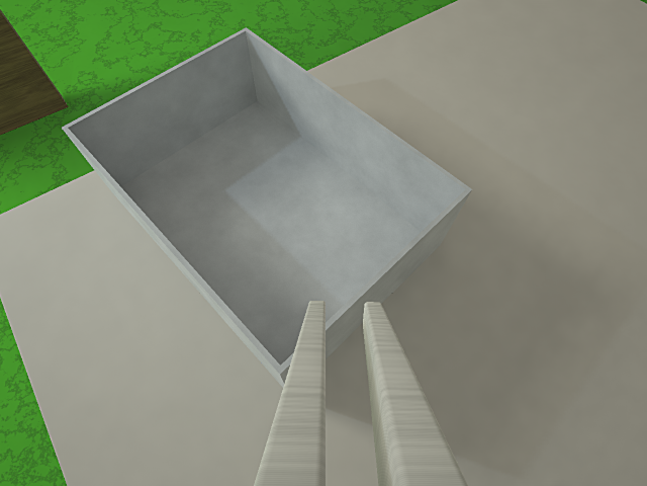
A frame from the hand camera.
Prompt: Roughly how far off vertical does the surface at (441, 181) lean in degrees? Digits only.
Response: 0

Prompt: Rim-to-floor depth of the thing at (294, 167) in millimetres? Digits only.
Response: 111

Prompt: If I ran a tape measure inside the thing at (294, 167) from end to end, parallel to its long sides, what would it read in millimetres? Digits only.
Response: 337

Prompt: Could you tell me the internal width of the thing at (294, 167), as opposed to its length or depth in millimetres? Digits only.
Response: 238

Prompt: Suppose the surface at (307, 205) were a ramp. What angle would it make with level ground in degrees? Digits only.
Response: 0

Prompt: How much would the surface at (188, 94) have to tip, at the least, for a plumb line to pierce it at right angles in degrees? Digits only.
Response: 90

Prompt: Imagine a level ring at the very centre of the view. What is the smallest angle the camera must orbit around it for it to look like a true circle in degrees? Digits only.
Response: 28

